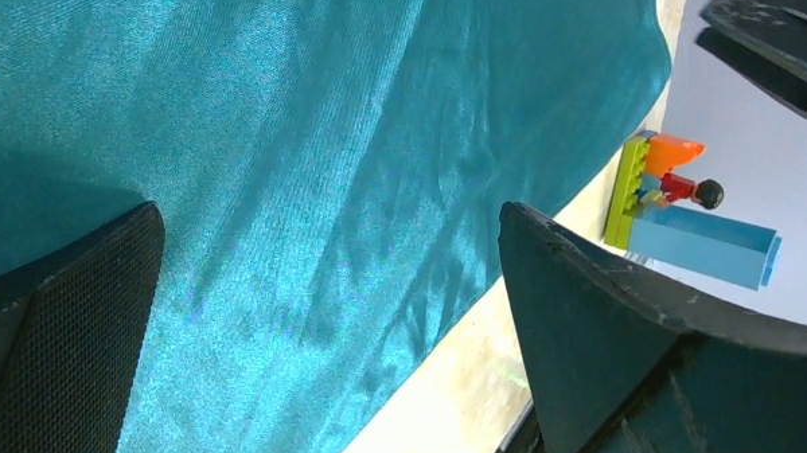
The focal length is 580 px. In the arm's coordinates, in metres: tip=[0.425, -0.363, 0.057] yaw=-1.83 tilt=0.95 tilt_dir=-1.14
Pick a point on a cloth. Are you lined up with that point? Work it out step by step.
Cloth: at (350, 61)
Going straight down, the gripper lands at: (240, 181)
Error right in the image ≈ 0.048 m
Error up in the image ≈ 0.029 m
Image right, in the arm's axes = (cos(yaw), sin(yaw)) = (cos(-1.83), sin(-1.83)) = (-0.256, -0.967)
Image up, in the arm's axes = (-sin(yaw), cos(yaw)) = (0.967, -0.256)
Move = error right × image right + error up × image up = 0.048 × (-0.256, -0.967) + 0.029 × (0.967, -0.256) = (0.016, -0.054) m
New position = tip + move = (0.425, -0.363) + (0.016, -0.054) = (0.441, -0.417) m
Distance to move = √(0.016² + (-0.054)²) = 0.056 m
Lined up (within 0.02 m)? 0.056 ≥ 0.02, so no
